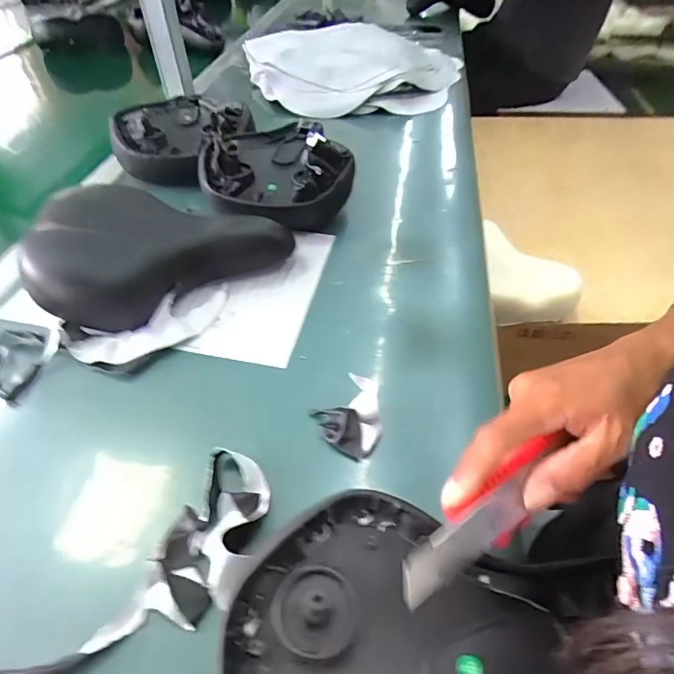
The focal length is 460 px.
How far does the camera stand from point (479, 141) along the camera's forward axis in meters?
1.170

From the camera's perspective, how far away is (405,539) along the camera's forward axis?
244 mm

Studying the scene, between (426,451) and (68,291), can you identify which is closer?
(426,451)

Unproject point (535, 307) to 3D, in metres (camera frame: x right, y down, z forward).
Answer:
(0.291, -0.044, 0.670)

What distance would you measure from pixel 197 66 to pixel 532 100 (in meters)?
0.967

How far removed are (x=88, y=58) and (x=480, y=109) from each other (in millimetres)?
1009

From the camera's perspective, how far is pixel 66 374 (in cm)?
39.6

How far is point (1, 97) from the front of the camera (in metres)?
1.075

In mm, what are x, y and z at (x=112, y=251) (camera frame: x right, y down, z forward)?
(-216, -82, 438)

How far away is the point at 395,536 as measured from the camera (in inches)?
9.64

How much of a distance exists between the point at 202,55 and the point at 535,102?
0.970 metres

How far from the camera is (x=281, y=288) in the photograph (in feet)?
1.586

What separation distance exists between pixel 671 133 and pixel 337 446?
1432mm

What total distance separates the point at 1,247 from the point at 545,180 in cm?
138.8

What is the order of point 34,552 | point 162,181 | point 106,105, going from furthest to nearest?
1. point 106,105
2. point 162,181
3. point 34,552

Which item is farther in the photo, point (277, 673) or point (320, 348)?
point (320, 348)

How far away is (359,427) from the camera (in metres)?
0.349

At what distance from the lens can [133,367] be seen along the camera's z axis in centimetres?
39.8

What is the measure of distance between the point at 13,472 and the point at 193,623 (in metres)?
0.195

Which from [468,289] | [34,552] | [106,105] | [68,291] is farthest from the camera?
[106,105]

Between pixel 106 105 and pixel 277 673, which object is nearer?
pixel 277 673

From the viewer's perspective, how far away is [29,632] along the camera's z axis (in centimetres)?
28.0

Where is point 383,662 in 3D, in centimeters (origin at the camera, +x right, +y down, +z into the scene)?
(2.2, 15.7, 22.0)
